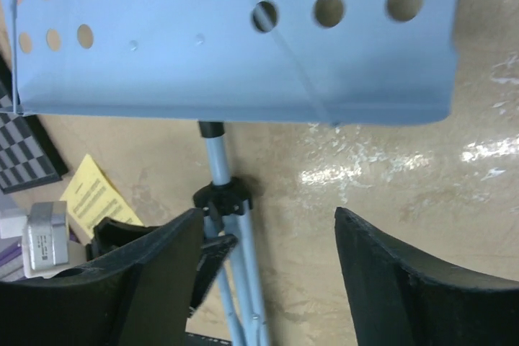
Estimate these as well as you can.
The tray at 232,61 within 360 mm of the fingers' ends?
A. Yes B. No
Answer: A
